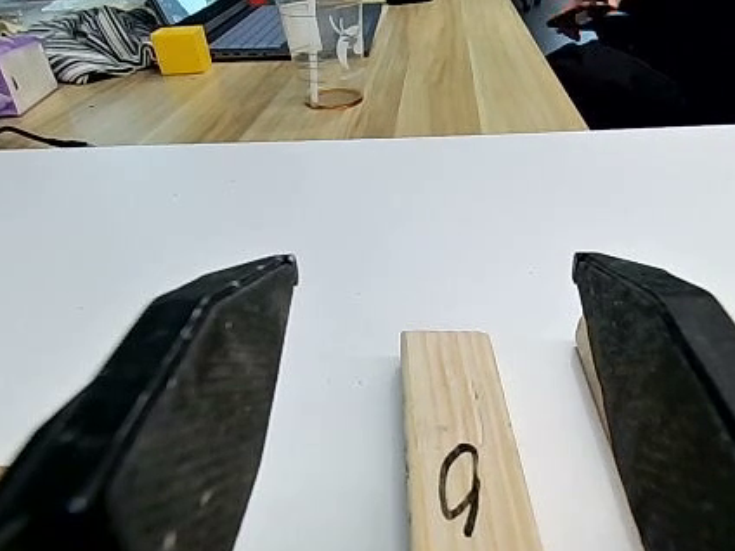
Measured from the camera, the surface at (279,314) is 0.096 meters away.
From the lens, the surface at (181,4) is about 0.768 meters away.
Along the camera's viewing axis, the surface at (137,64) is 0.721 meters out.
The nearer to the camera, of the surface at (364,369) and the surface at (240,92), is the surface at (364,369).
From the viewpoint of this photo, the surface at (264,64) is 0.722 meters away.
